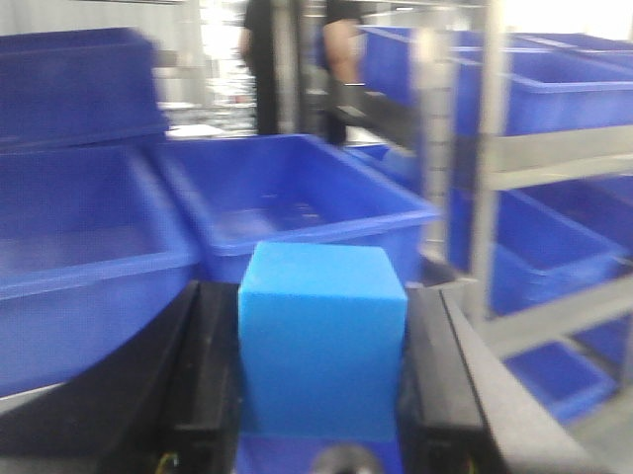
**Is the surface at column 578, row 96 or is the blue block seen at column 321, row 335 the farther one from the camera?**
Of the surface at column 578, row 96 and the blue block seen at column 321, row 335, the more distant from the viewpoint is the surface at column 578, row 96.

**From where this photo was taken, how far away is the surface at column 286, row 364?**
Looking through the camera, the surface at column 286, row 364 is about 10.1 cm away.

**What's the range from the camera to the surface at column 322, row 170?**
The surface at column 322, row 170 appears at a camera distance of 99.1 cm.

**what depth is the surface at column 253, row 394 at**
The image puts the surface at column 253, row 394 at a depth of 10.4 cm.

